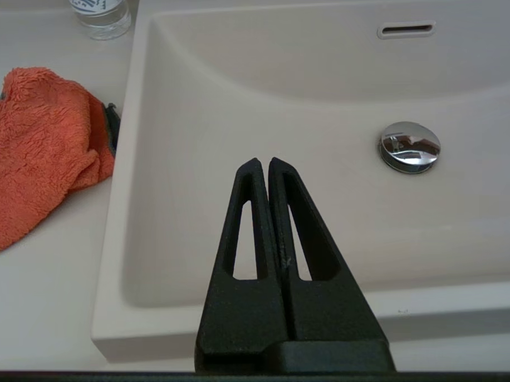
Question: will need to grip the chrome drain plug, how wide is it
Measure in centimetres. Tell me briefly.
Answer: Somewhere near 6.7 cm.

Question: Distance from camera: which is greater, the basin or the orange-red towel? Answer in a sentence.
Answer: It would be the basin.

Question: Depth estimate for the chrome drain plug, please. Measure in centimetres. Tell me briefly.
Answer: Estimated at 41.9 cm.

